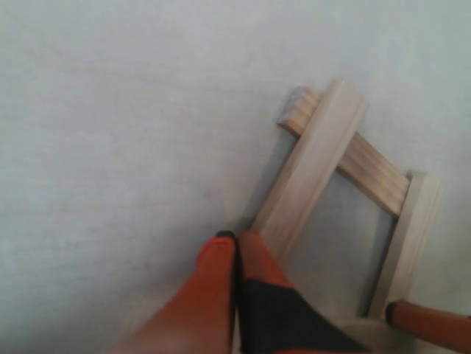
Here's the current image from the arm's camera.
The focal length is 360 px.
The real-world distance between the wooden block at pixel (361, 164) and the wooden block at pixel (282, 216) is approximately five centimetres.
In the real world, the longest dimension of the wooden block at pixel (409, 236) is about seven centimetres.
